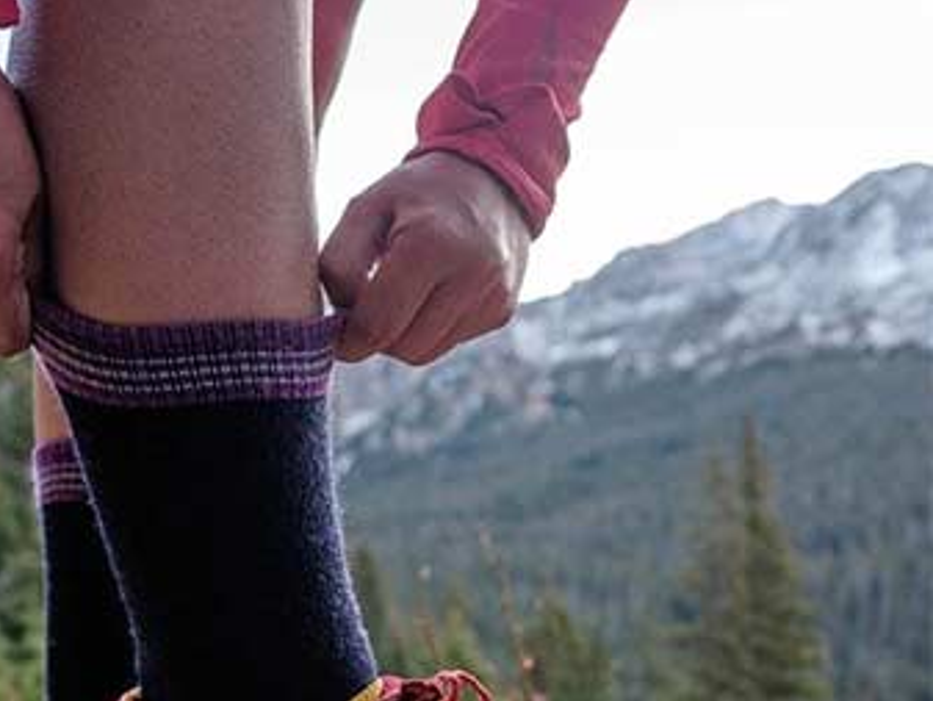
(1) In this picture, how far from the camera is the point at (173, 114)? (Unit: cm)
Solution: ~77.6 centimetres
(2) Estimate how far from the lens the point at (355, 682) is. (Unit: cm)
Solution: ~82.7 centimetres
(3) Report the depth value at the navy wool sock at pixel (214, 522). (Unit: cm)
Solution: ~79.2 centimetres
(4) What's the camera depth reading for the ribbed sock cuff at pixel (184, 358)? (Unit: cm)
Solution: ~78.1 centimetres
